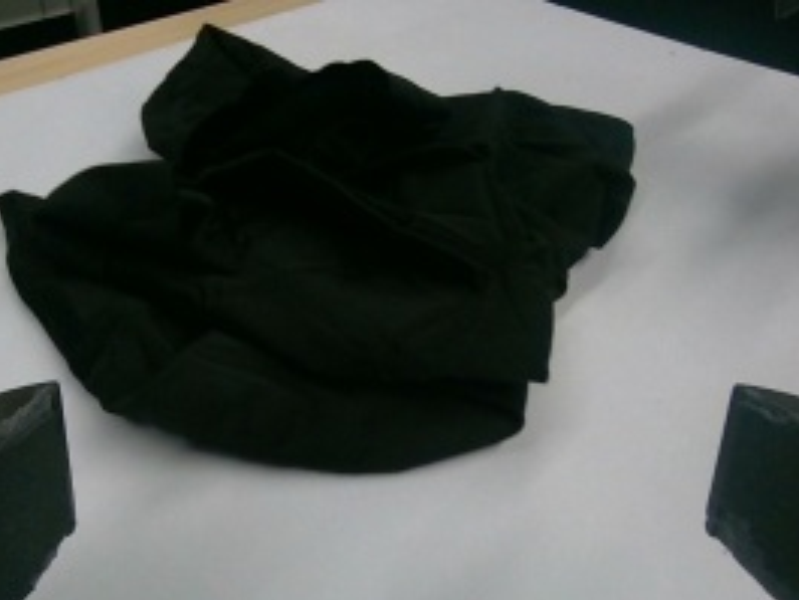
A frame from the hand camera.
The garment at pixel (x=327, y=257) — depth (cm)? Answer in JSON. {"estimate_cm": 22.7}
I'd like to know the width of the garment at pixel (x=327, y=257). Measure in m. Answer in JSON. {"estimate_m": 0.141}
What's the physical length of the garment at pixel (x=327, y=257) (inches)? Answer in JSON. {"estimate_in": 8.7}
